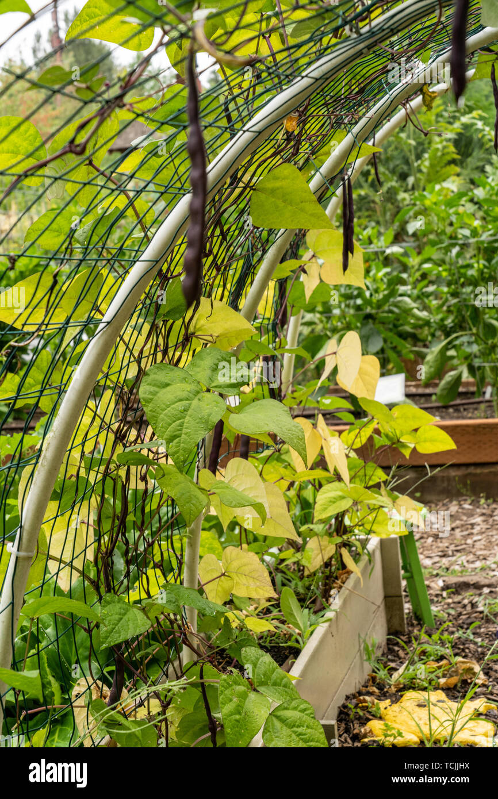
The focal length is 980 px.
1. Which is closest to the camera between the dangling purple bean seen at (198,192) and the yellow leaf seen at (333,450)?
the dangling purple bean
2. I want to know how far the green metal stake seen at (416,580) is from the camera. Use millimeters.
1574 millimeters
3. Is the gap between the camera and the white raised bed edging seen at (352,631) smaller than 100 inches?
yep
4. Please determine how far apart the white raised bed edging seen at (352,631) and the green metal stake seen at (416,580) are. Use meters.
0.225 meters
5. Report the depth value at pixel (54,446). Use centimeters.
86.0 centimeters
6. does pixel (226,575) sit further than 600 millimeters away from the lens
yep
